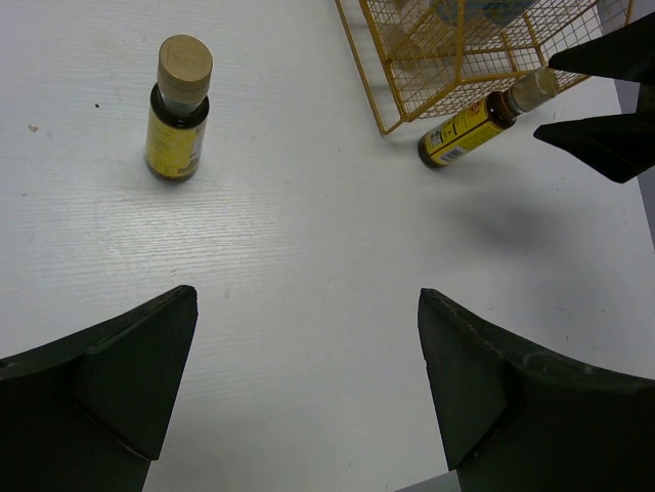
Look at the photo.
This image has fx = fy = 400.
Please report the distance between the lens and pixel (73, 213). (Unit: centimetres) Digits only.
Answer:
31.4
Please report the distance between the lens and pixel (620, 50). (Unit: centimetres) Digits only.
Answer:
31.8
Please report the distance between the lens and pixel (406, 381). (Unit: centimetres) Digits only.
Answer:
40.4
